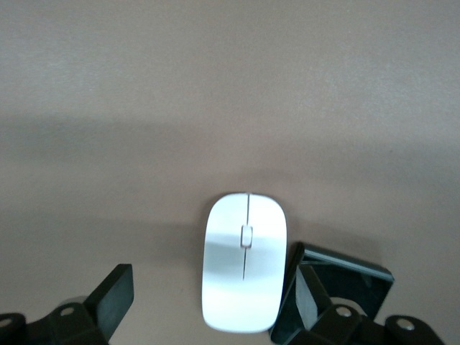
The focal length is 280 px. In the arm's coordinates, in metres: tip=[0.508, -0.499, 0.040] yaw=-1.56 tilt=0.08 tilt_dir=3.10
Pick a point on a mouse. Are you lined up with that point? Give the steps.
Mouse: at (244, 272)
Spot straight below the gripper: (217, 260)
Error right in the picture ≈ 0.018 m
Error up in the picture ≈ -0.008 m
Picture right, in the arm's axes = (cos(yaw), sin(yaw)) = (cos(-1.56), sin(-1.56)) = (0.011, -1.000)
Picture up, in the arm's axes = (-sin(yaw), cos(yaw)) = (1.000, 0.011)
Move = error right × picture right + error up × picture up = 0.018 × (0.011, -1.000) + (-0.008) × (1.000, 0.011) = (-0.008, -0.018) m
Goal = tip + move = (0.508, -0.499) + (-0.008, -0.018) = (0.500, -0.517) m
Length of the move = √((-0.008)² + (-0.018)²) = 0.01970 m
Lined up (within 0.02 m)? 0.01970 < 0.02, so yes
